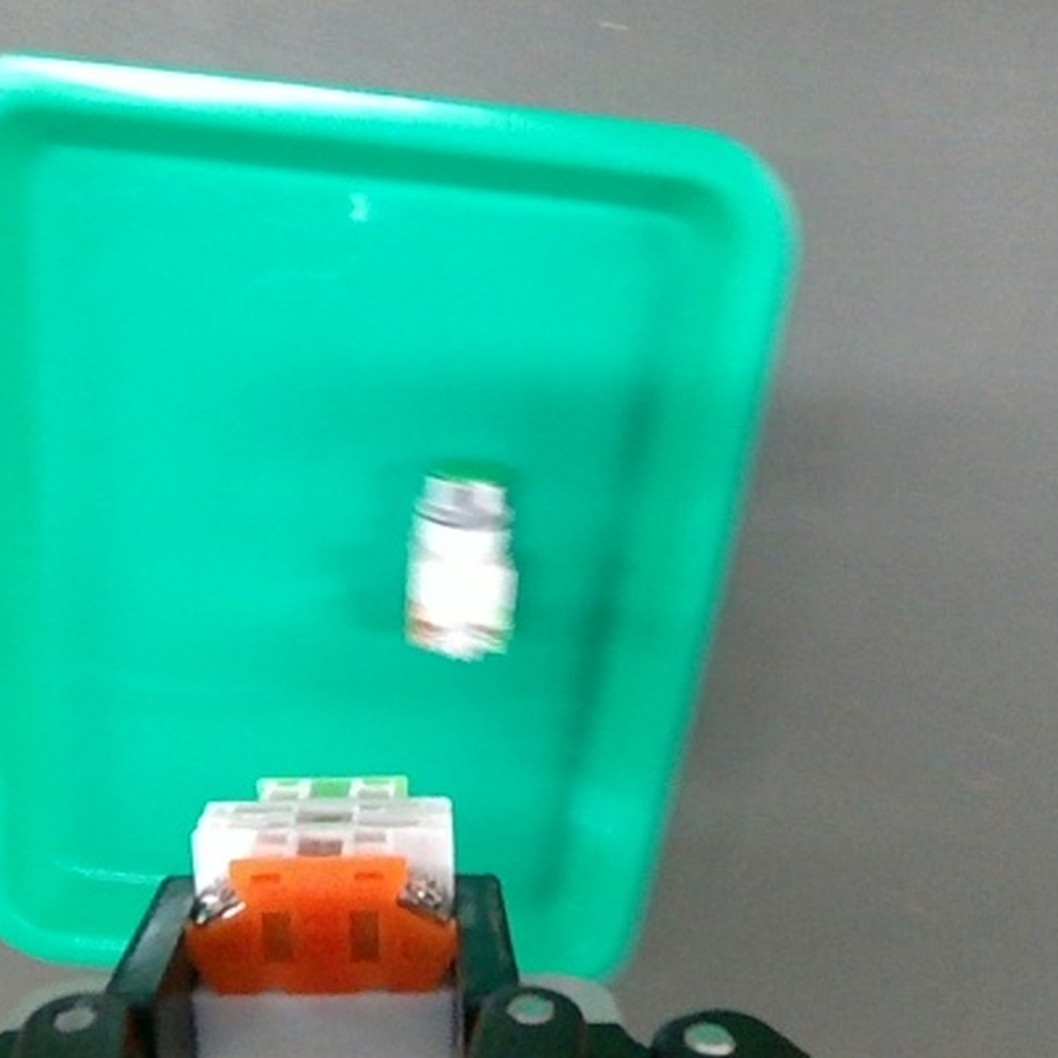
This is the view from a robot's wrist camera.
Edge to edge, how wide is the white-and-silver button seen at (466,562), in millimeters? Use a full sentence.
The width across the white-and-silver button seen at (466,562) works out to 35 millimeters.
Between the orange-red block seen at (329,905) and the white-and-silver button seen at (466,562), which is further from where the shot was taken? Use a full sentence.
As for the white-and-silver button seen at (466,562) and the orange-red block seen at (329,905), the farther away is the white-and-silver button.
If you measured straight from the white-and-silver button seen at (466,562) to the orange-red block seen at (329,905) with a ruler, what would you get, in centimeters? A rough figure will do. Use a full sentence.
The straight-line distance between the white-and-silver button seen at (466,562) and the orange-red block seen at (329,905) is 21 centimeters.
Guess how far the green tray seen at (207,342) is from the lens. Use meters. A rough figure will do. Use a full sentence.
The camera sees the green tray seen at (207,342) at a depth of 0.35 meters.
